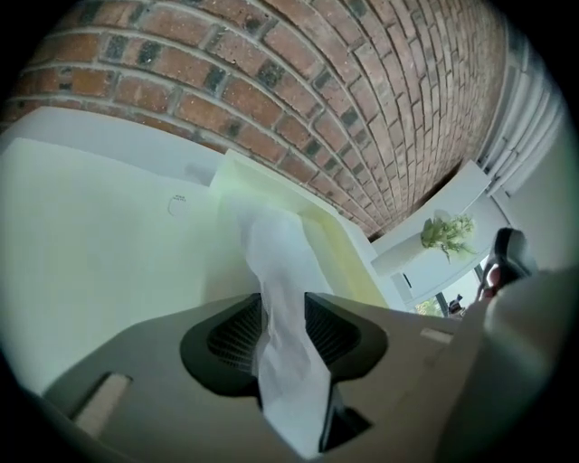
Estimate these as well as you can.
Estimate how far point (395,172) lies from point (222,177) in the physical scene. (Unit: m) around 0.685 m
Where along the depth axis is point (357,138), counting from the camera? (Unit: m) around 0.311 m
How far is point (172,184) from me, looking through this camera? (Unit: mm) around 125 mm
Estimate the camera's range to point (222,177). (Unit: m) around 0.149 m
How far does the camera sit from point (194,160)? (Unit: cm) around 17.2 cm
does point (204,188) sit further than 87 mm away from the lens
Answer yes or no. yes
